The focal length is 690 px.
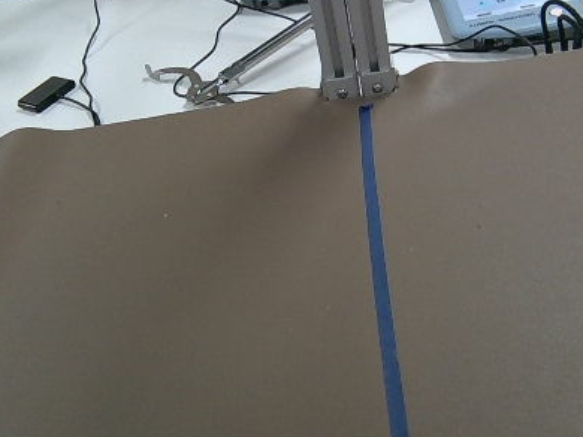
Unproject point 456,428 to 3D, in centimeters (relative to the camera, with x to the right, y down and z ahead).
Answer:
(9.1, 11.5, 38.5)

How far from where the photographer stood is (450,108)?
596mm

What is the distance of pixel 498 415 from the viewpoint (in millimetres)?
385

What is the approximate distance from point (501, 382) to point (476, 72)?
1.074 feet

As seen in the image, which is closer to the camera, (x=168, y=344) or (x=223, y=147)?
(x=168, y=344)

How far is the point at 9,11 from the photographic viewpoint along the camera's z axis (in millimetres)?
1272

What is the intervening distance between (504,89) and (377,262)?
22.5 centimetres

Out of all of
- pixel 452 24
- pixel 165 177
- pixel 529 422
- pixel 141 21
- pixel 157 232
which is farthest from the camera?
pixel 141 21

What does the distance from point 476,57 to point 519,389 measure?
0.532 meters

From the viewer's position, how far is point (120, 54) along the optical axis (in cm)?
104.6

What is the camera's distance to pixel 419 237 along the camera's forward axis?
0.495m

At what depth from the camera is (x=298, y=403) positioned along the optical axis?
418 mm

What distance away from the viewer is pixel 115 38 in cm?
109.1

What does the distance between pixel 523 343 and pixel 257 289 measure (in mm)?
181

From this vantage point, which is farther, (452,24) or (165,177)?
(452,24)

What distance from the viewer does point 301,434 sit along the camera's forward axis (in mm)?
403

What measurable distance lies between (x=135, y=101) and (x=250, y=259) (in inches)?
19.33

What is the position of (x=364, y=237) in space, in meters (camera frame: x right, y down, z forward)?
(0.053, 0.013, 0.506)

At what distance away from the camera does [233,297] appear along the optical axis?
490 mm

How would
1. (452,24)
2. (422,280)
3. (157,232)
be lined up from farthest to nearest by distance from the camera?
(452,24) > (157,232) > (422,280)

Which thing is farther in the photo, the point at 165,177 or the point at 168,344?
the point at 165,177

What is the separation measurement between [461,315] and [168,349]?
194 mm

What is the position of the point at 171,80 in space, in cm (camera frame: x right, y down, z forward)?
(-16.8, -19.3, 95.6)
